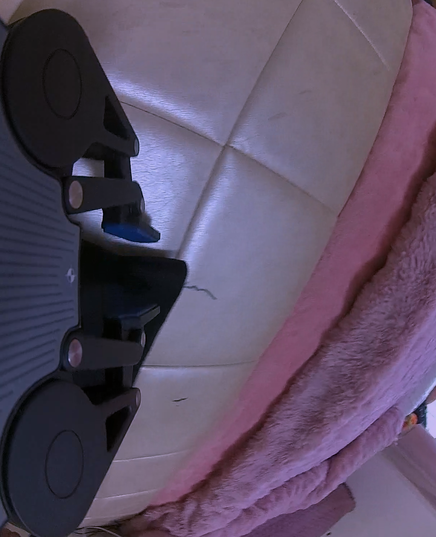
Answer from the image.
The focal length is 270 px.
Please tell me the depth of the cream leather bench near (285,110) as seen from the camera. 17.5 centimetres
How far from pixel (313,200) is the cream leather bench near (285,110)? 8.8 centimetres
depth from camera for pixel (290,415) 34.0 centimetres
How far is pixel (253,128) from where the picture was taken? 17.3 centimetres
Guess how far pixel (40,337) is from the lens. 4.7 centimetres
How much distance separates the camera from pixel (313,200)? 23.1 centimetres
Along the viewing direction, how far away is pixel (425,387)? 138.4 centimetres
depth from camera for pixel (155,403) 26.0 centimetres
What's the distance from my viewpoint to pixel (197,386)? 27.7 centimetres
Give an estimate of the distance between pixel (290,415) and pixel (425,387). 187.8 centimetres
